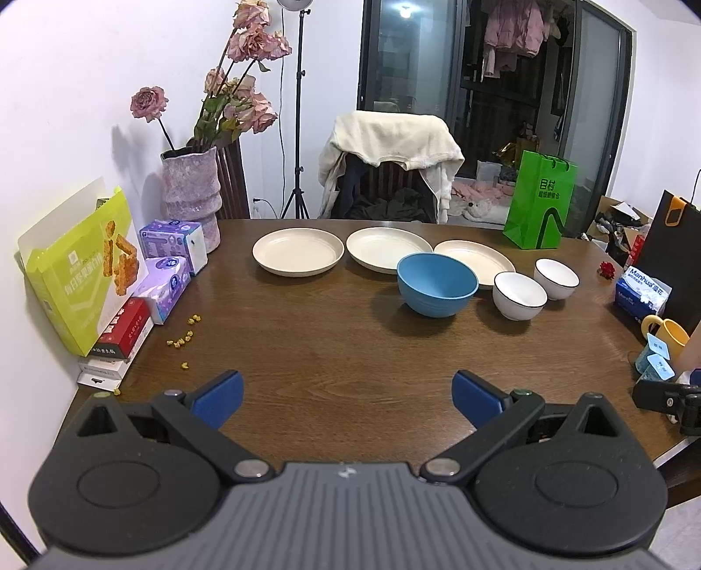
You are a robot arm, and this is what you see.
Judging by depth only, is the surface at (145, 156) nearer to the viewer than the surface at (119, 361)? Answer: No
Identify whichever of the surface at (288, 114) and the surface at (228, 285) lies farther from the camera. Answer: surface at (288, 114)
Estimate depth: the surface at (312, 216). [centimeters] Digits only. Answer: 204.3
